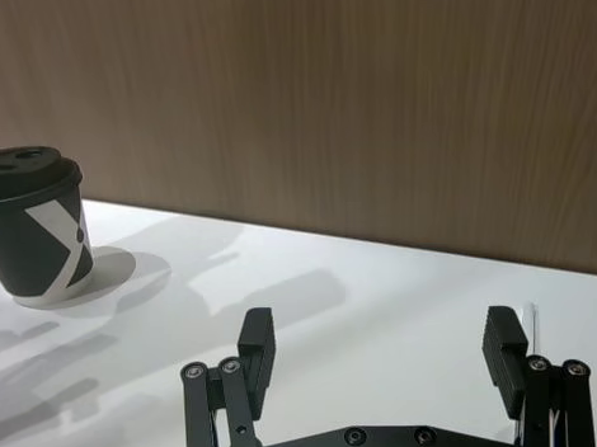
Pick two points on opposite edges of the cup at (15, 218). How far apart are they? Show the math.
Actual span: about 11.7 cm
Edges: (15, 147), (15, 299)
Apparent span = 299 - 147 = 152 px
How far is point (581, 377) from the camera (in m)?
0.15
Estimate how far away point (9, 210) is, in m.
0.34
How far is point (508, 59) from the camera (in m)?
0.35
